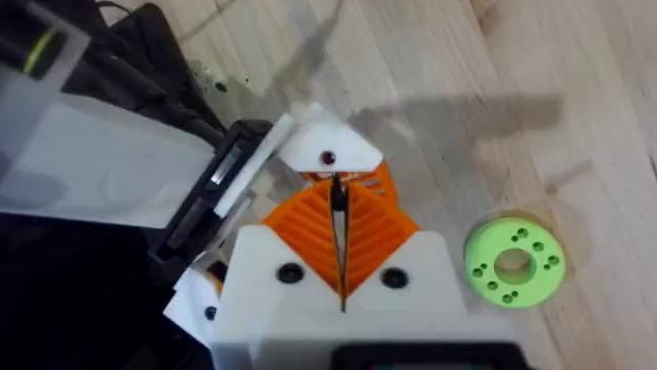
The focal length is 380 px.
Taking the white holder at (327, 151) as the closer one, how much farther is pixel (417, 123)?
(a) 0.439 meters
(b) 0.156 meters
(c) 0.261 meters
(b) 0.156 meters
which is deeper pixel (114, 202) or pixel (360, 328)
(a) pixel (360, 328)
(b) pixel (114, 202)
(b) pixel (114, 202)
How far apart are pixel (114, 202) and the white holder at (327, 151) in real space, point to point?
(a) 0.513 meters
(b) 0.241 meters
(c) 0.114 meters
(d) 0.053 meters
(c) 0.114 meters
How much more remote from the camera is pixel (273, 62) than pixel (51, 150)?
(a) 0.137 meters
(b) 0.241 meters
(b) 0.241 meters
depth of pixel (622, 342)
(a) 1.002 meters
(b) 0.611 meters
(c) 0.227 meters
(d) 0.372 meters
(d) 0.372 meters
How far back from the lens is pixel (208, 181)?
(a) 0.053 meters
(b) 0.108 meters
(c) 0.445 meters
(d) 0.219 meters
(d) 0.219 meters
